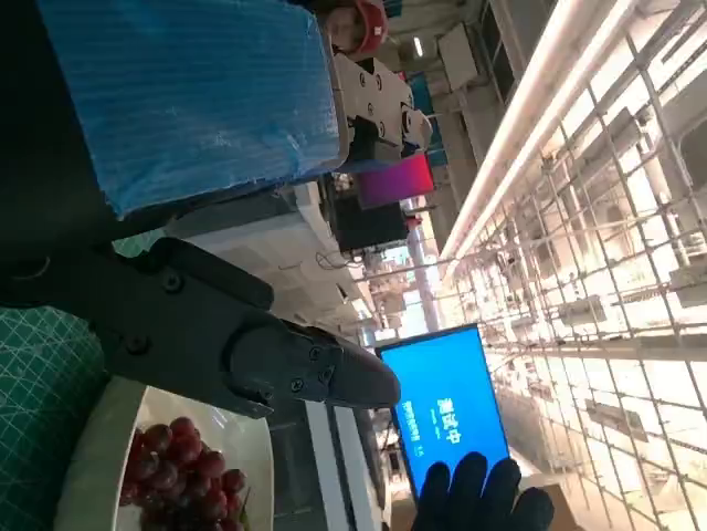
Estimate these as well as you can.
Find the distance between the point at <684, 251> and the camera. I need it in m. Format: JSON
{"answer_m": 2.906}
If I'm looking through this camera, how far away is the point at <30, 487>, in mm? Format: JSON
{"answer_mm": 227}
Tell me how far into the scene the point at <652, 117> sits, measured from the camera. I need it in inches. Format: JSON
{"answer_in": 112.3}
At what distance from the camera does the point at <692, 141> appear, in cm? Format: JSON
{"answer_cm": 264.9}
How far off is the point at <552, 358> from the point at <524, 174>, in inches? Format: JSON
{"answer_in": 80.5}
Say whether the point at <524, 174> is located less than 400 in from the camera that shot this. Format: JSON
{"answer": true}
